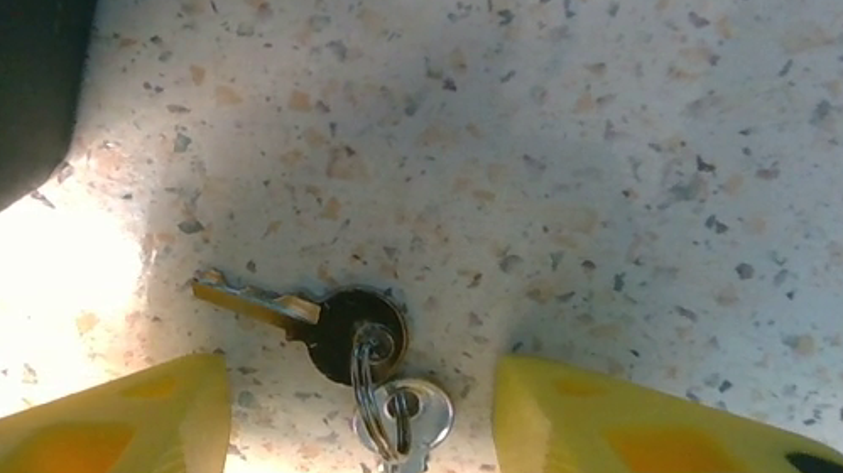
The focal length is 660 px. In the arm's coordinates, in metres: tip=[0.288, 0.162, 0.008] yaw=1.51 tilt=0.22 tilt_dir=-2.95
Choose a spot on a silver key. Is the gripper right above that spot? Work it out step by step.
Silver key: pixel (407, 428)
Where the gripper would land: (360, 385)
Error right in the image ≈ 0.006 m
Error up in the image ≈ -0.006 m
Image right, in the arm's axes = (cos(yaw), sin(yaw)) = (cos(1.51), sin(1.51)) = (0.061, 0.998)
Image up, in the arm's axes = (-sin(yaw), cos(yaw)) = (-0.998, 0.061)
Move = error right × image right + error up × image up = 0.006 × (0.061, 0.998) + (-0.006) × (-0.998, 0.061) = (0.006, 0.006) m
New position = tip + move = (0.288, 0.162) + (0.006, 0.006) = (0.294, 0.168) m
Length of the move = √(0.006² + 0.006²) = 0.008 m
Lined up (within 0.02 m)? 0.008 < 0.02, so yes
